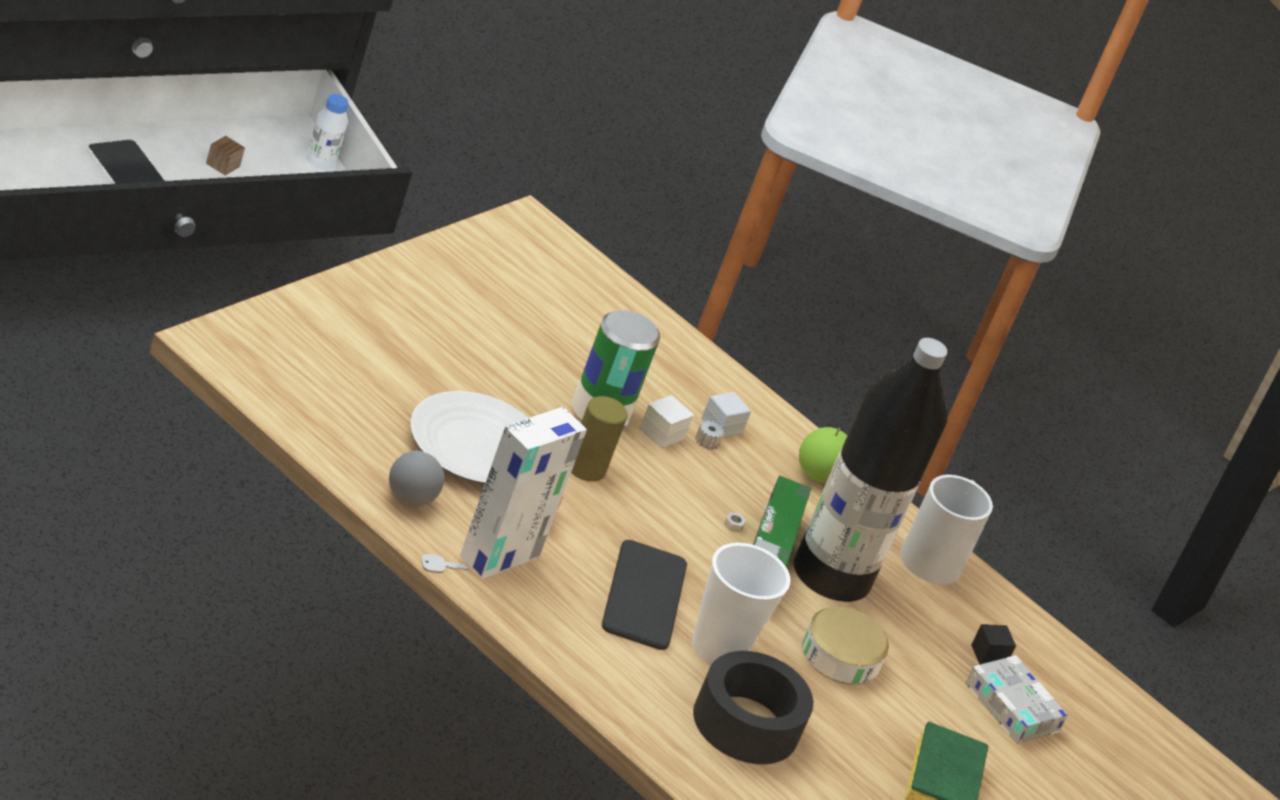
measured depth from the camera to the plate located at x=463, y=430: 3.4 m
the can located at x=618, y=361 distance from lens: 3.4 m
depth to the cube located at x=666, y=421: 3.5 m
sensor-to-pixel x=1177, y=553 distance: 4.7 m
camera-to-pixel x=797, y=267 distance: 5.0 m
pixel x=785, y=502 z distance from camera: 3.4 m
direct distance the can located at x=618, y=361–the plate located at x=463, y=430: 0.2 m
